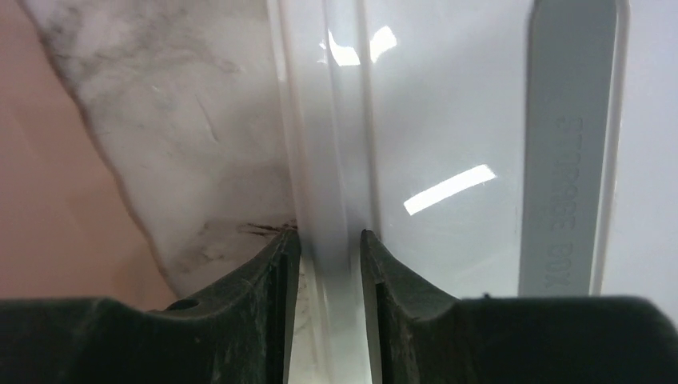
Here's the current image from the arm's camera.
which one closer to camera, the spot at pixel x=332, y=25 or the spot at pixel x=411, y=220? Format: JSON

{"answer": "spot at pixel x=332, y=25"}

Distance from camera: which is greater, the spot at pixel x=408, y=214 or the spot at pixel x=284, y=243? Format: JSON

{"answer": "spot at pixel x=408, y=214"}

How far is the spot at pixel x=321, y=246 from where the picture was taken, in cm? Format: JSON

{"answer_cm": 15.3}

